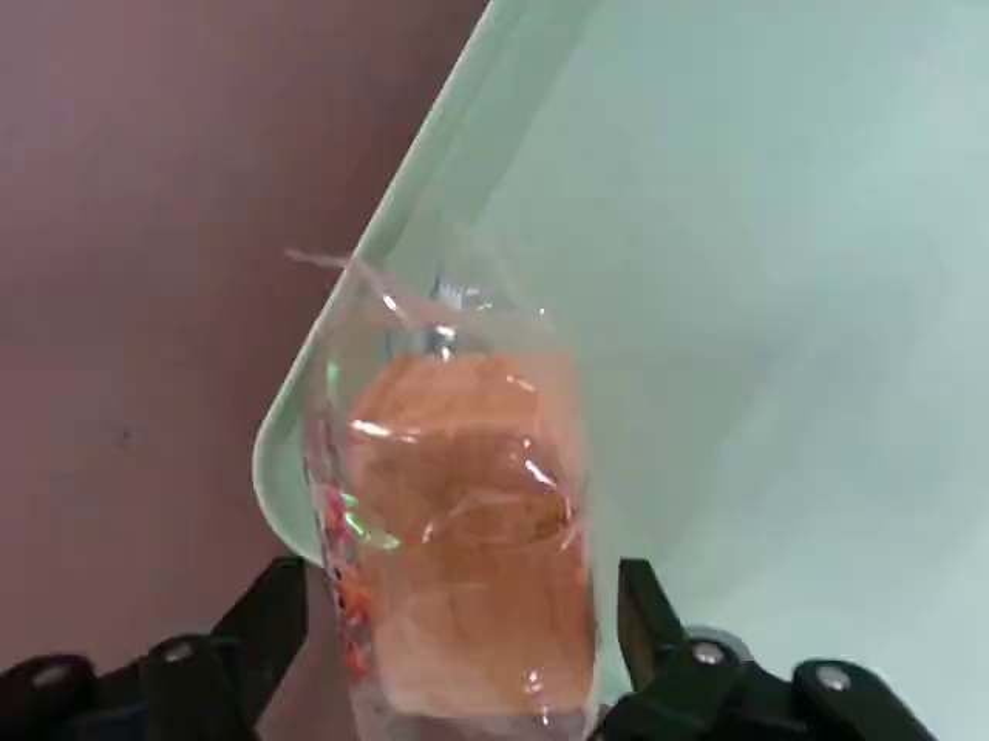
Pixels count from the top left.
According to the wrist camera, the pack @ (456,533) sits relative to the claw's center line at 20mm up.
